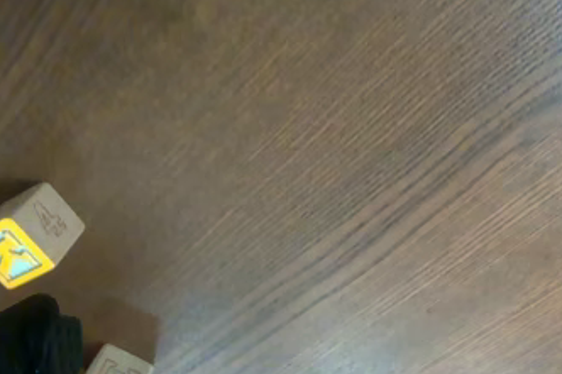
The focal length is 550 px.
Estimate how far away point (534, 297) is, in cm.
27.3
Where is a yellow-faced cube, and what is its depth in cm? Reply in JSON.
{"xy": [29, 232], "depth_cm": 23.4}
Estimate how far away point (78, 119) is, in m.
0.24
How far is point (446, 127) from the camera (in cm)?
23.5
